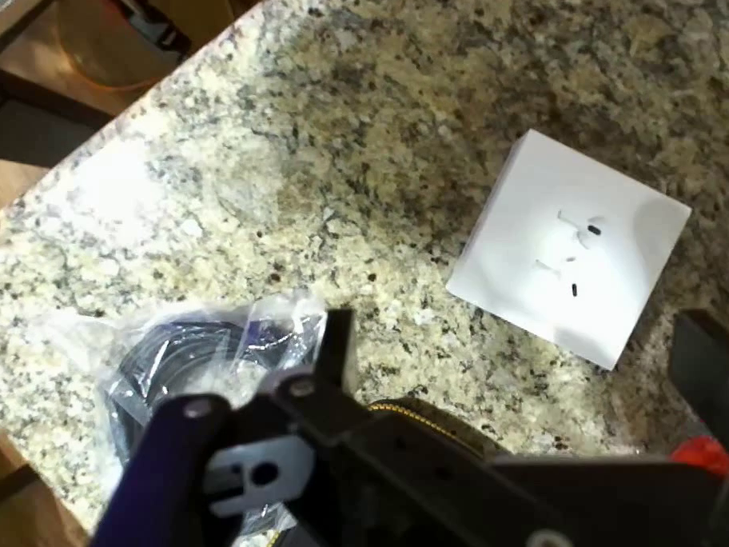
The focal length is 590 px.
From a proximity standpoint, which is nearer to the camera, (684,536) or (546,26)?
(684,536)

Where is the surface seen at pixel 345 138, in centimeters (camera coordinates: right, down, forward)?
(-1.1, -8.3, 36.2)

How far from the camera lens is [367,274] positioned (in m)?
0.365

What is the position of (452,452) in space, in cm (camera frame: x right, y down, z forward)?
(1.4, 2.8, 9.0)

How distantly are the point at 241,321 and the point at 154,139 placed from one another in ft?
0.417

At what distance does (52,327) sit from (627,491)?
0.373 meters

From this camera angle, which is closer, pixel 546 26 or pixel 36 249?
pixel 546 26

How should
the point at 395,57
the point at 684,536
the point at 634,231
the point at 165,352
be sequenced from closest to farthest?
the point at 684,536 → the point at 634,231 → the point at 165,352 → the point at 395,57

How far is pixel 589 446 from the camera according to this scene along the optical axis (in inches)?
14.21

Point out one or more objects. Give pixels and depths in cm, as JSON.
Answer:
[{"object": "speckled beige granite bench", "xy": [390, 170], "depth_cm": 36.1}]

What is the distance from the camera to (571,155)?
0.310 meters

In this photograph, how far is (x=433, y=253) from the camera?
36.2 cm

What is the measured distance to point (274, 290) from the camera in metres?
0.369

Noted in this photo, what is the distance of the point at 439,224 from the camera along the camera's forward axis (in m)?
0.361

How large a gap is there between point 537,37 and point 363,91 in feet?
0.367

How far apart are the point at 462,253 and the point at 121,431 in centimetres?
22.1

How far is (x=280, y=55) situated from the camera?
36.2 cm

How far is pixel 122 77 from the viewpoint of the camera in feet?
4.055
